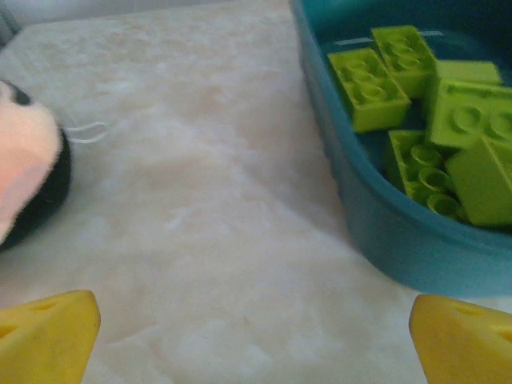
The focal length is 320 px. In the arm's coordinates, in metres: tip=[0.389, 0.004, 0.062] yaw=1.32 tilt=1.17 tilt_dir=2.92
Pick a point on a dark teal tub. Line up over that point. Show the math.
Dark teal tub: at (400, 240)
Where the gripper would land: (260, 353)
Error right in the picture: about 0.050 m
Error up in the picture: about 0.022 m
Picture right, in the arm's axes = (cos(yaw), sin(yaw)) = (cos(1.32), sin(1.32)) = (0.248, 0.969)
Picture up, in the arm's axes = (-sin(yaw), cos(yaw)) = (-0.969, 0.248)
Move = error right * picture right + error up * picture up = 0.050 * (0.248, 0.969) + 0.022 * (-0.969, 0.248) = (-0.009, 0.054) m
Goal = tip + move = (0.389, 0.004) + (-0.009, 0.054) = (0.380, 0.058) m
Distance to move = sqrt((-0.009)^2 + 0.054^2) = 0.055 m
Lined up to begin with (within 0.02 m)? 0.055 >= 0.02, so no
